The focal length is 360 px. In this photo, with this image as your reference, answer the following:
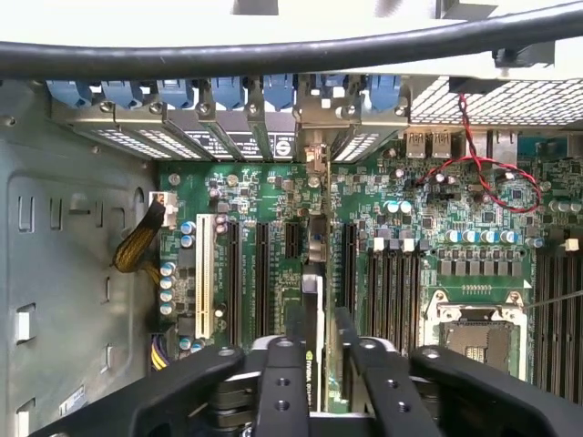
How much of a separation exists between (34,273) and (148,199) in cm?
9.8

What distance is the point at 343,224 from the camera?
25.8cm

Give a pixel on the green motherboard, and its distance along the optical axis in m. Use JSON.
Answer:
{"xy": [273, 196], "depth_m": 0.260}

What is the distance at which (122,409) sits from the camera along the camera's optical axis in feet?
0.25

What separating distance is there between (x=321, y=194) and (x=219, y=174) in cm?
7.5

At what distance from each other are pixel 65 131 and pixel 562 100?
0.23 m

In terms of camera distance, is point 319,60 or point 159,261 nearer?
point 319,60

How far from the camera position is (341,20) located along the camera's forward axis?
4.12 inches

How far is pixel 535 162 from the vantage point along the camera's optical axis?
261mm

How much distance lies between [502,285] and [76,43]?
286 mm

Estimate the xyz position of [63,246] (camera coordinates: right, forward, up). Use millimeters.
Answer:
(-103, 161, -11)

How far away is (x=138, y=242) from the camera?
0.19m

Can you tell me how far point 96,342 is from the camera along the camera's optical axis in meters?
0.19

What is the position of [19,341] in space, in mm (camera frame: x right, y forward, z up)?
(-103, 135, -45)

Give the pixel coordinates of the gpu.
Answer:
(312,320)

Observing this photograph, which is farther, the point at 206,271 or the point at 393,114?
the point at 206,271

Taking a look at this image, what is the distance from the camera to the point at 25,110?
13.2 centimetres

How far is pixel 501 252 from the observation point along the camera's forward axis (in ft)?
0.85

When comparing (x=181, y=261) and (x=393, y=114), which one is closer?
(x=393, y=114)
